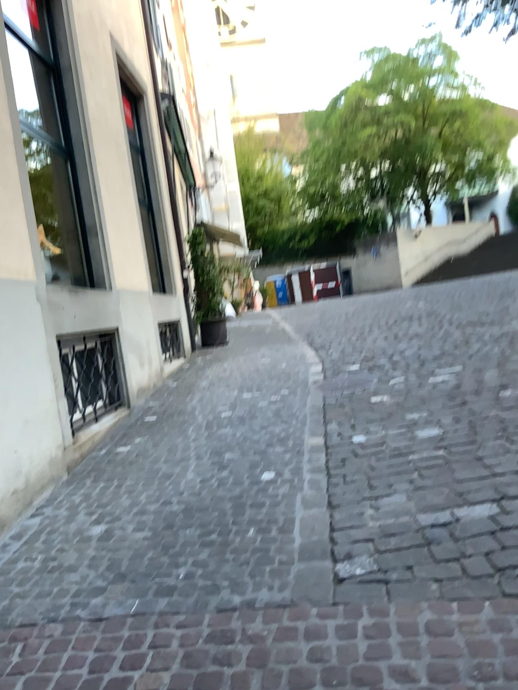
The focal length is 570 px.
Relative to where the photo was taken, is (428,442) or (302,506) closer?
(302,506)

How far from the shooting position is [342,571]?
2.38 meters

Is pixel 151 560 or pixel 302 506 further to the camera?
pixel 302 506

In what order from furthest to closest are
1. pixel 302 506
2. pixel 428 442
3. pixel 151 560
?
pixel 428 442, pixel 302 506, pixel 151 560

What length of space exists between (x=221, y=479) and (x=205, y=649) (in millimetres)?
1608

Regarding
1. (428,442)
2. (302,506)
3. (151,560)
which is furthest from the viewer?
(428,442)

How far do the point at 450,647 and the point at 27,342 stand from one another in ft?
10.0

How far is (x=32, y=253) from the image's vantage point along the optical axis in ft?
13.1

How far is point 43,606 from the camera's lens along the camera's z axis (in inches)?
96.3

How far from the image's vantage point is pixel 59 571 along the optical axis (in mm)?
2730

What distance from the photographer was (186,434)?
15.6ft

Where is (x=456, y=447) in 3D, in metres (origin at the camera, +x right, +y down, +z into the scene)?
(1.22, 0.68, 3.53)

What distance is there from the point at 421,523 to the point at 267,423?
7.12ft

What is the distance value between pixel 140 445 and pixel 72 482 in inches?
30.1

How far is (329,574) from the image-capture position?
238 centimetres

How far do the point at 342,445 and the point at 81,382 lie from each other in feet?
7.34

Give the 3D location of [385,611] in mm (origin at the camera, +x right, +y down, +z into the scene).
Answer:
(462, 990, 2064)

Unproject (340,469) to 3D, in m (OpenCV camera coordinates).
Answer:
(0.50, 0.80, 3.49)

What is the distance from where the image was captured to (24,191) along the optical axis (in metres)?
4.03

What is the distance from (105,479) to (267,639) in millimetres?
2198

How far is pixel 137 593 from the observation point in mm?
2443

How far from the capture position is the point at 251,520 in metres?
2.97
